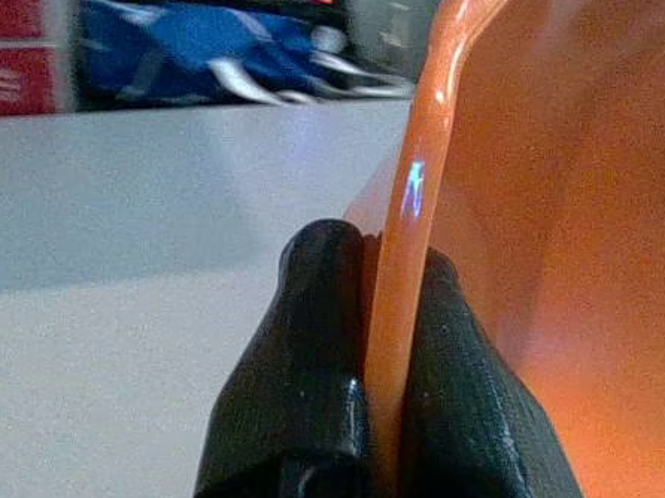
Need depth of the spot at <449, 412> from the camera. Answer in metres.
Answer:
I'd say 0.061 metres.
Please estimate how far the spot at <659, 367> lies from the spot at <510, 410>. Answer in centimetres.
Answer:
The distance is about 16.2 centimetres.
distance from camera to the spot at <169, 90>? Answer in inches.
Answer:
Its depth is about 34.6 inches.
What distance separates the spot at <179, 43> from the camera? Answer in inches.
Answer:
Roughly 33.7 inches from the viewpoint.
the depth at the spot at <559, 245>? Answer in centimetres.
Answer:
About 19.2 centimetres.
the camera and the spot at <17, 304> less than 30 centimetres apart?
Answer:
no
